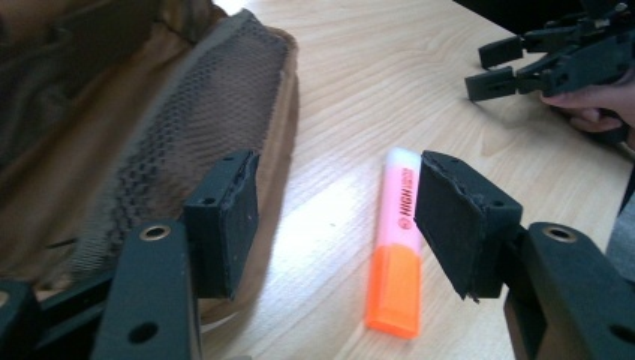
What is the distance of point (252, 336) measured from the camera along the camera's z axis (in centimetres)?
14.4

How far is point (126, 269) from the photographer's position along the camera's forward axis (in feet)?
0.199

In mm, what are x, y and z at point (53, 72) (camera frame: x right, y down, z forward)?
(-128, -52, 156)

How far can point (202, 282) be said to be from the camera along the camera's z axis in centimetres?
8.0

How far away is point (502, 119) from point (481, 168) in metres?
0.085

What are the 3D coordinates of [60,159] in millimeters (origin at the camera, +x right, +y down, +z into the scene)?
(-133, -11, 167)

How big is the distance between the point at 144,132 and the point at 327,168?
0.111 meters

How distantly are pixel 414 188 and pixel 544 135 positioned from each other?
18.6 centimetres

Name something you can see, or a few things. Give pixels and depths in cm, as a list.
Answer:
- highlighter (393, 242): 17.5 cm

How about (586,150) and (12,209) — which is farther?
(586,150)

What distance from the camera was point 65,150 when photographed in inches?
6.69

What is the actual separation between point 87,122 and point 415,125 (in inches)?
9.00

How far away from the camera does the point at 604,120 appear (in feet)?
0.963

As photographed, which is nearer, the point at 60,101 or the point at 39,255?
the point at 39,255

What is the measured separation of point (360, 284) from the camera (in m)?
0.170

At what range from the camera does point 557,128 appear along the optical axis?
31.5 cm

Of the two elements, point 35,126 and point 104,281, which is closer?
point 104,281

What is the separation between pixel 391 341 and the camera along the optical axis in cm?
15.6
